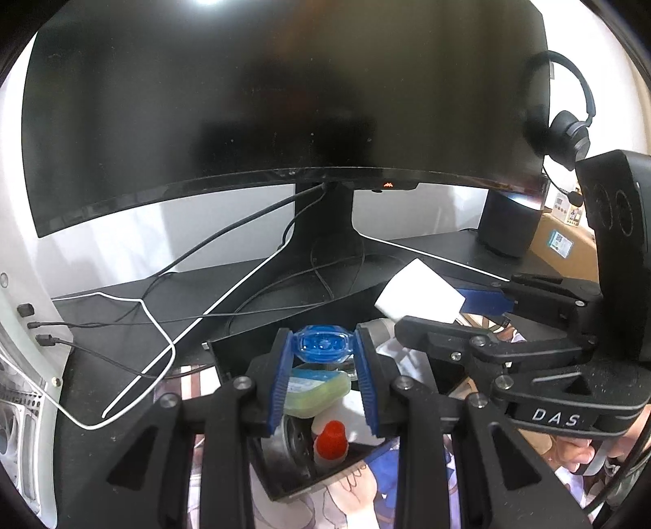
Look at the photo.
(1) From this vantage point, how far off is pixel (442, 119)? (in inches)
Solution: 6.7 inches
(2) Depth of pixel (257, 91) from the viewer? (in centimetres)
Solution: 12.3 centimetres
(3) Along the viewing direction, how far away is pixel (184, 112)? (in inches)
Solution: 4.5 inches
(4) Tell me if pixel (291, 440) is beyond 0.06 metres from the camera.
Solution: yes
